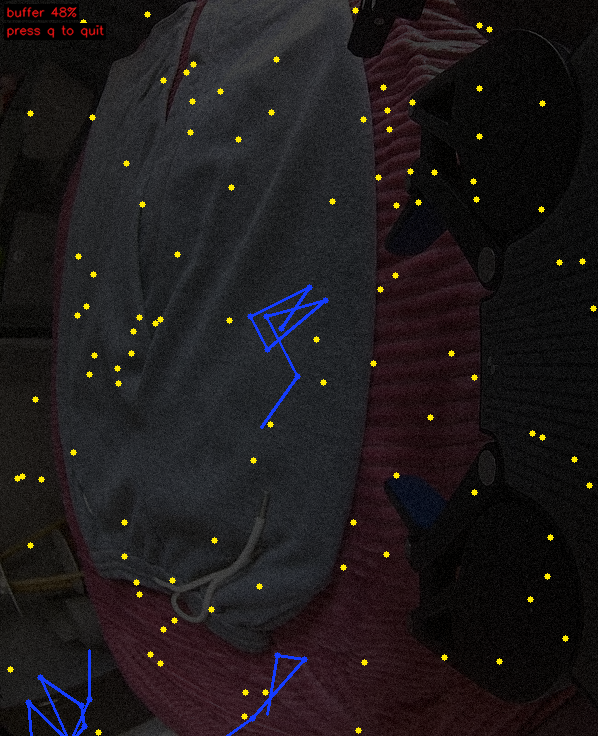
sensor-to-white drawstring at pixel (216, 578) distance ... 0.259 metres.
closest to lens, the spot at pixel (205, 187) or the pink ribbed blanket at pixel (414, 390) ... The pink ribbed blanket at pixel (414, 390).
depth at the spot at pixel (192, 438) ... 0.284 metres.
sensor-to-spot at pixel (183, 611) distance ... 0.305 metres.
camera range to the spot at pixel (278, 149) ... 0.251 metres.
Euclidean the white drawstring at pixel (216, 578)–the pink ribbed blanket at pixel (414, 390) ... 0.234 metres.
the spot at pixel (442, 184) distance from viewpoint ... 0.077 metres.
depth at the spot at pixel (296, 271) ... 0.240 metres.
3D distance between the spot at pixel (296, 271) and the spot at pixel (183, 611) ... 0.377 metres.
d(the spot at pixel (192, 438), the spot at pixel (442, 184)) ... 0.270 metres.
